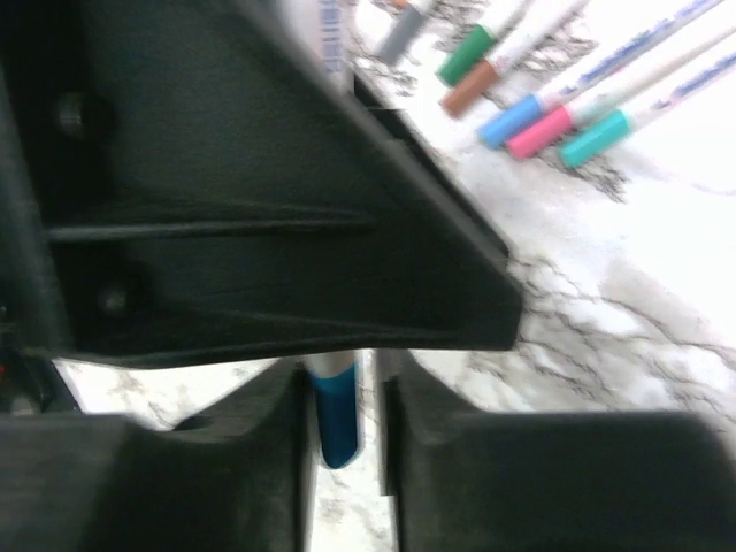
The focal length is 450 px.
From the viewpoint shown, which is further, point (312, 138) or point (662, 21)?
point (662, 21)

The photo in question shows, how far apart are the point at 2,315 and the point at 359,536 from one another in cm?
25.0

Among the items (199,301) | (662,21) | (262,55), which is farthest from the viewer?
(662,21)

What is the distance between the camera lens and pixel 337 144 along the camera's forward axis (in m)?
0.07

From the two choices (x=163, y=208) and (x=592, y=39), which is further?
(x=592, y=39)

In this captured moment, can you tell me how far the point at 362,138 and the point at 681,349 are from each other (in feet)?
0.65

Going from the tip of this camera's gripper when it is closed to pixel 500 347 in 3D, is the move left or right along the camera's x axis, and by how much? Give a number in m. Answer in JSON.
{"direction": "right", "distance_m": 0.032}

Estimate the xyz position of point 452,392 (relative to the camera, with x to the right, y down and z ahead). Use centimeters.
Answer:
(1.7, 2.3, 9.1)

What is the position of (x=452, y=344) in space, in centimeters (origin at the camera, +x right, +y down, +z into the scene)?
(1.6, 1.3, 8.6)

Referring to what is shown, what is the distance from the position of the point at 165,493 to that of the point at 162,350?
38 millimetres

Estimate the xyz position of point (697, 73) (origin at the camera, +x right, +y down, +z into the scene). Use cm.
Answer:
(13.9, -8.7, 19.1)

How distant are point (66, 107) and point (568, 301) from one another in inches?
8.33

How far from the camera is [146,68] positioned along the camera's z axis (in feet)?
0.22

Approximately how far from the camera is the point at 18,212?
2.50 inches

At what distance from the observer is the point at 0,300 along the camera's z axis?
7.1cm

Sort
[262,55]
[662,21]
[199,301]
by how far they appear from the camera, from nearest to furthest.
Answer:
[262,55], [199,301], [662,21]

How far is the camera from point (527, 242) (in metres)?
0.23

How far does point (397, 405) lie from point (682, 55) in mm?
208

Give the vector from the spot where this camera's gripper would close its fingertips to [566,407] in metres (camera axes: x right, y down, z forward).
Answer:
(0.103, 0.045, 0.071)

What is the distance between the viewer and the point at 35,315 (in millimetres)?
70

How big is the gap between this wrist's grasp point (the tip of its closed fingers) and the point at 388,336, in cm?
6.6

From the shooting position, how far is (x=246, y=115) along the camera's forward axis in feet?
0.23

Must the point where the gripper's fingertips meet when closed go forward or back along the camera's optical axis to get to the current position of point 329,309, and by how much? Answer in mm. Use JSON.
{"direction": "back", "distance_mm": 66}

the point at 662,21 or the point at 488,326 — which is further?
the point at 662,21

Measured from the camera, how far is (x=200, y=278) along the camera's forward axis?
0.08 meters

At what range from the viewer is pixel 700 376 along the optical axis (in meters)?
0.20

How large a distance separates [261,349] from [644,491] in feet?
0.20
